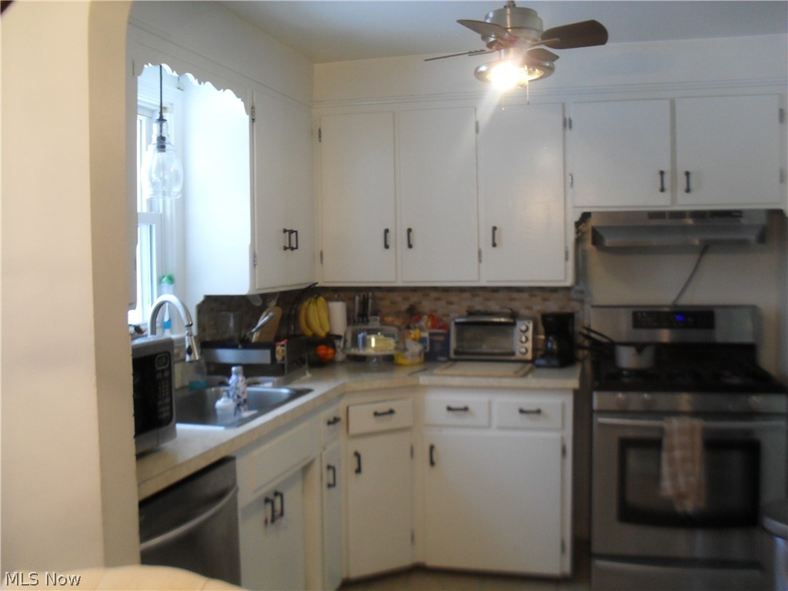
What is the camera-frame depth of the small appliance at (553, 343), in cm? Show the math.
Edges: (555, 311), (555, 367)
Actual size across the line of sight ≈ 26.5 cm
Size in the image = 367 - 311 = 56 px
Focal length ≈ 800 px
Depth = focal length · actual size / size in the image = 800 · 26.5 / 56 = 378.6 cm
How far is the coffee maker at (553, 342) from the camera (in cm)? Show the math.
Edges: (555, 311), (555, 367)
Actual size across the line of sight ≈ 26.7 cm
Size in the image = 367 - 311 = 56 px
Depth = focal length · actual size / size in the image = 800 · 26.7 / 56 = 381.4 cm
